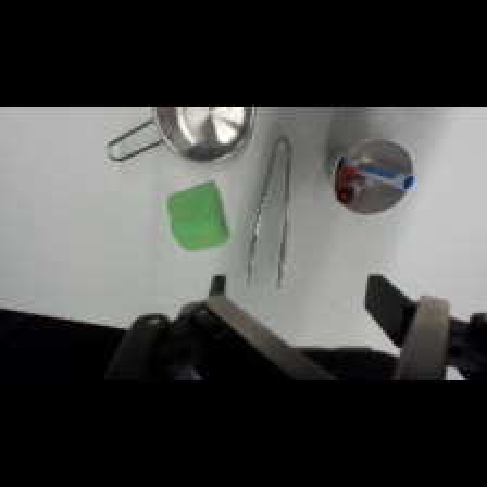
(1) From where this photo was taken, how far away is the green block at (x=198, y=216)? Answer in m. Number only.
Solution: 0.409
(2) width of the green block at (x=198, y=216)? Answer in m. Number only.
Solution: 0.082
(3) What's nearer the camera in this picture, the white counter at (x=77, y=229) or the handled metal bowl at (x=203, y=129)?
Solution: handled metal bowl
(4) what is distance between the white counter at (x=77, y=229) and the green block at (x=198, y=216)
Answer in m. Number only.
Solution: 0.240
